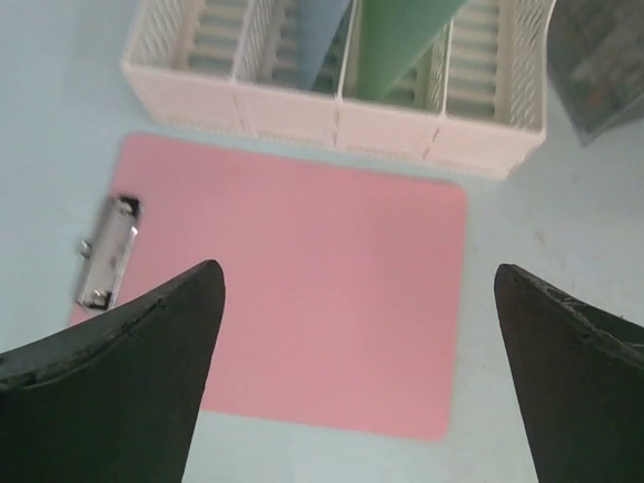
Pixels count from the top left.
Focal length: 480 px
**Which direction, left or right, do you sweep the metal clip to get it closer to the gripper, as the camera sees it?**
right

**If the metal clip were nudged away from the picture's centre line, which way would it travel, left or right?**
left

